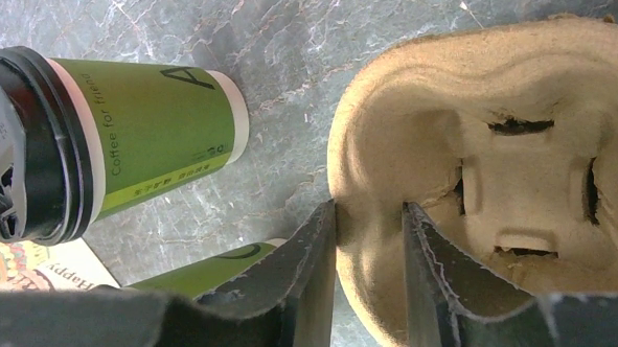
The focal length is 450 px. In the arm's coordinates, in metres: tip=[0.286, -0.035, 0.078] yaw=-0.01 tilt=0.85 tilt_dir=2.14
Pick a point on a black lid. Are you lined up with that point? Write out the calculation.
Black lid: pixel (17, 124)
Spot straight below the gripper: (369, 211)
Gap right in the picture ≈ -0.130 m
Gap up in the picture ≈ 0.026 m
Picture right, in the arm's axes = (cos(yaw), sin(yaw)) = (cos(-0.01), sin(-0.01)) = (1.000, -0.010)
Picture up, in the arm's axes = (-sin(yaw), cos(yaw)) = (0.010, 1.000)
Move = gap right * picture right + gap up * picture up = -0.130 * (1.000, -0.010) + 0.026 * (0.010, 1.000) = (-0.130, 0.027) m
Target = tip + move = (0.286, -0.035) + (-0.130, 0.027) = (0.156, -0.008) m
Length of the move = sqrt((-0.130)^2 + 0.027^2) = 0.133 m
Lined up (within 0.02 m)? 0.133 >= 0.02, so no
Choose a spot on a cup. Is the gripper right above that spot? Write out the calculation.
Cup: pixel (88, 135)
Spot straight below the gripper: (369, 211)
Gap right in the picture ≈ -0.121 m
Gap up in the picture ≈ 0.020 m
Picture right, in the arm's axes = (cos(yaw), sin(yaw)) = (cos(-0.01), sin(-0.01)) = (1.000, -0.010)
Picture up, in the arm's axes = (-sin(yaw), cos(yaw)) = (0.010, 1.000)
Move = gap right * picture right + gap up * picture up = -0.121 * (1.000, -0.010) + 0.020 * (0.010, 1.000) = (-0.121, 0.021) m
Target = tip + move = (0.286, -0.035) + (-0.121, 0.021) = (0.165, -0.014) m
Length of the move = sqrt((-0.121)^2 + 0.021^2) = 0.123 m
Lined up (within 0.02 m)? 0.123 >= 0.02, so no
